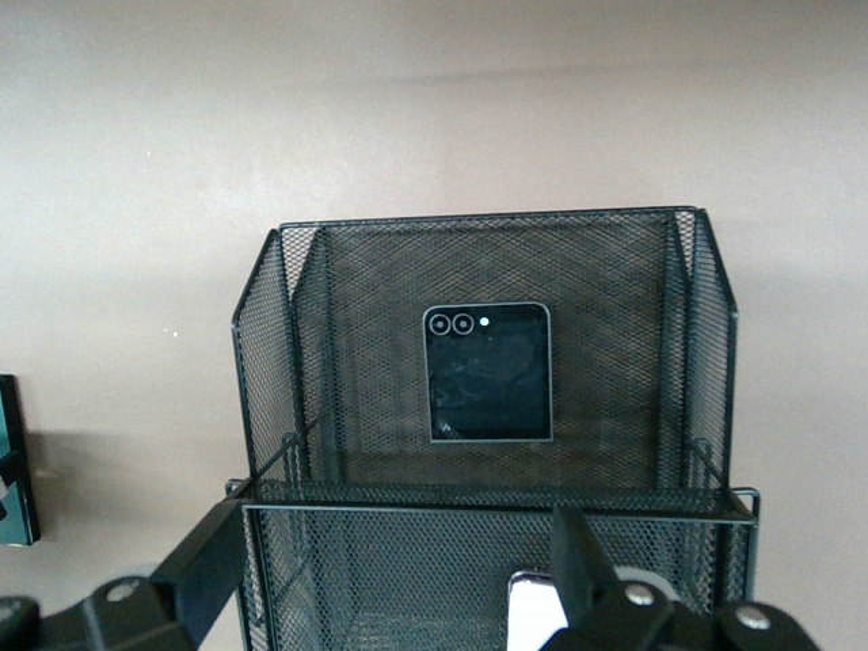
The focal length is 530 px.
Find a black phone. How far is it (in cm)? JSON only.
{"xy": [484, 392], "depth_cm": 30.2}
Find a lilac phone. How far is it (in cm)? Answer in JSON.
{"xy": [532, 613], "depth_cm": 25.8}
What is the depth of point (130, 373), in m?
0.427
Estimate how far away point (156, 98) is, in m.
0.381
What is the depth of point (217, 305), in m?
0.404
